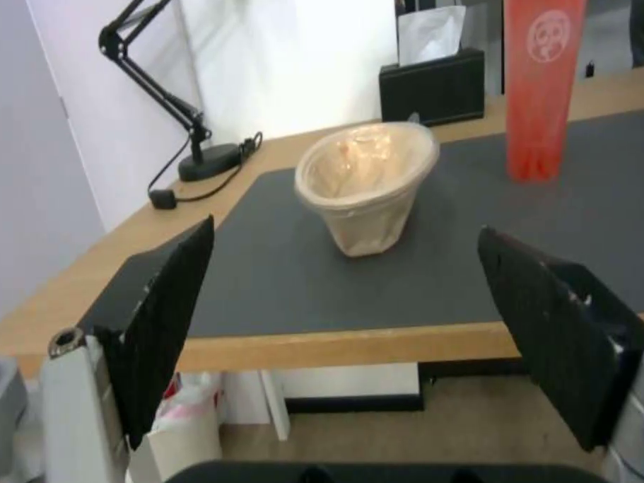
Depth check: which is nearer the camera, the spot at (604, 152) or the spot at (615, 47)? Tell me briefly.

The spot at (604, 152) is nearer the lens.

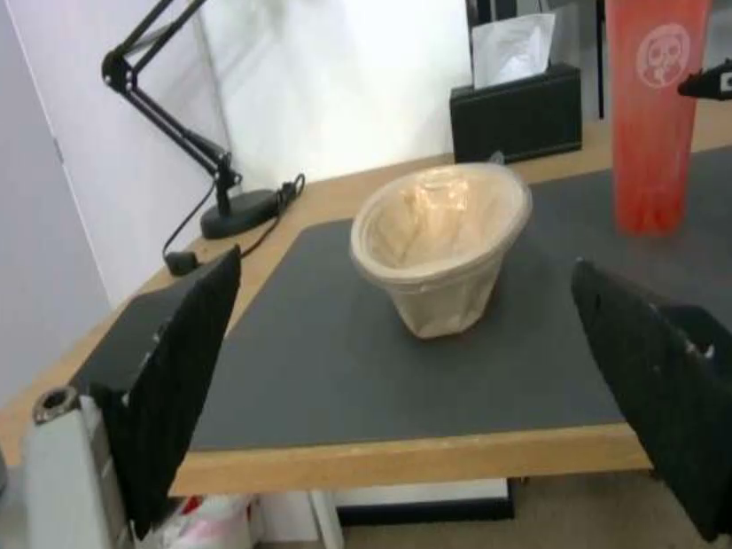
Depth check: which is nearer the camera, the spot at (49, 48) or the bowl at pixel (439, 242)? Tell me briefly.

The bowl at pixel (439, 242) is nearer the lens.

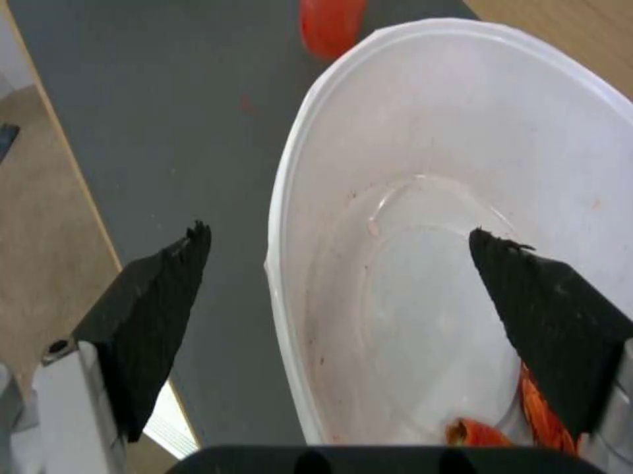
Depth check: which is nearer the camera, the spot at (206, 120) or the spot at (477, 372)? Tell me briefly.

The spot at (477, 372) is nearer the lens.

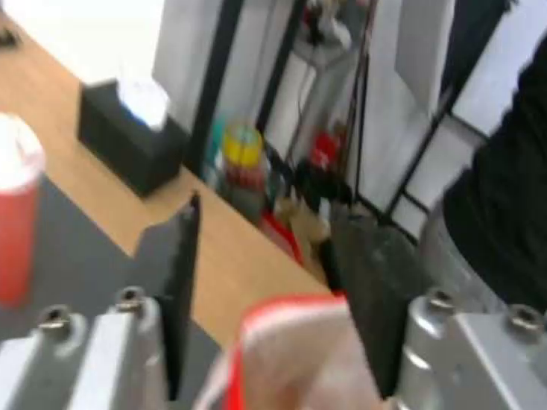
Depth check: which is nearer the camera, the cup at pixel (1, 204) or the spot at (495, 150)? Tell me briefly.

The cup at pixel (1, 204) is nearer the lens.

